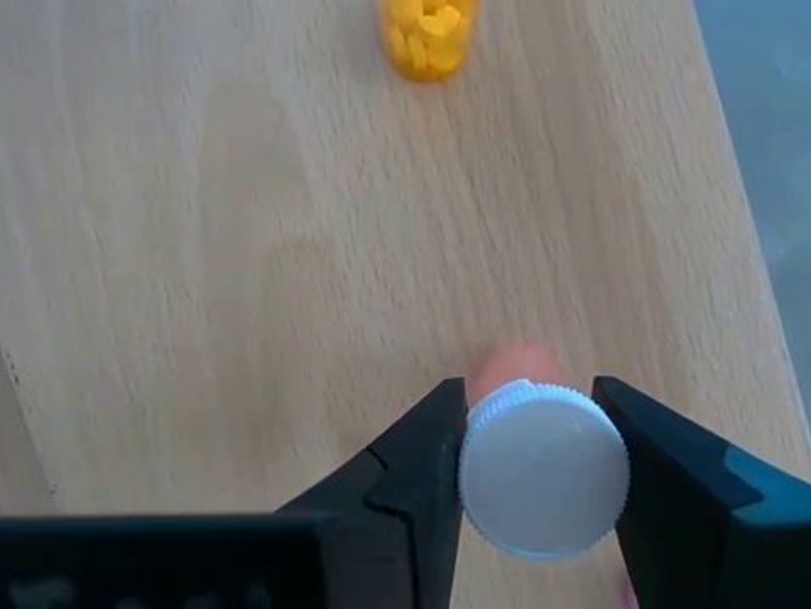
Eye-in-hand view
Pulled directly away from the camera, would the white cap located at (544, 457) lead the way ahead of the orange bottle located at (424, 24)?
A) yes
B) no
B
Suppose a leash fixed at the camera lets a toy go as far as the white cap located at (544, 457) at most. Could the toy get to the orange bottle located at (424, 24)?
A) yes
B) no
B
